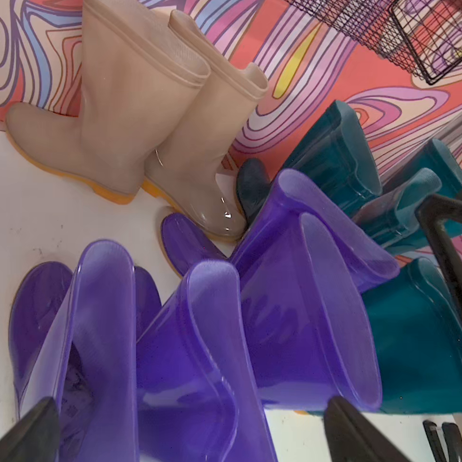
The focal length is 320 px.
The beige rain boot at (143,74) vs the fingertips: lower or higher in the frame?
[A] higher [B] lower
[A] higher
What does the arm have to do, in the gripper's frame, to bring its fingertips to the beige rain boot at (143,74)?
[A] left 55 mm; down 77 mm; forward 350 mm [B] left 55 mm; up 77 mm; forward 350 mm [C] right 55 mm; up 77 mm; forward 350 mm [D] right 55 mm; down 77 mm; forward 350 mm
[B] left 55 mm; up 77 mm; forward 350 mm
